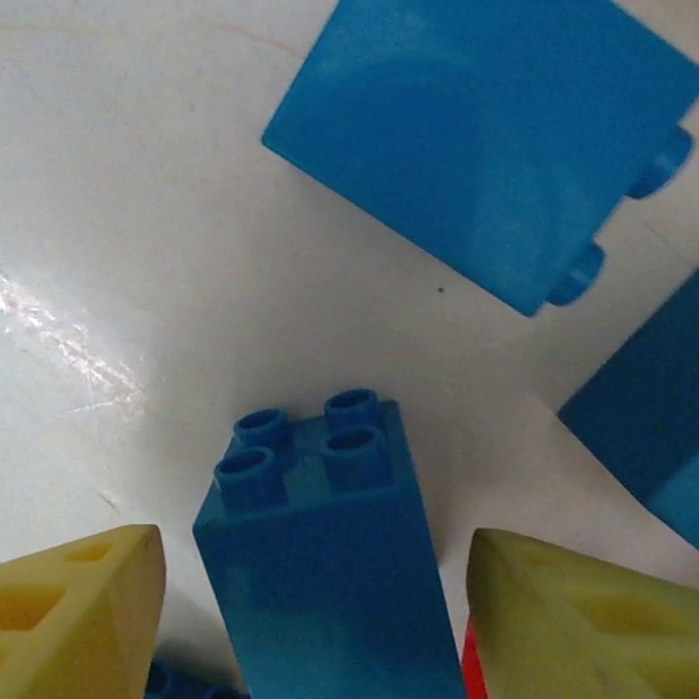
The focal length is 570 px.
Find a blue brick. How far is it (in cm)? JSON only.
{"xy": [310, 530], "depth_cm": 7.7}
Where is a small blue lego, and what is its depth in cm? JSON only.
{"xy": [677, 414], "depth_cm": 7.9}
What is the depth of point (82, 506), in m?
0.114
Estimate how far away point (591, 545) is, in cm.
11.0
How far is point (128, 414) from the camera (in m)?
0.108
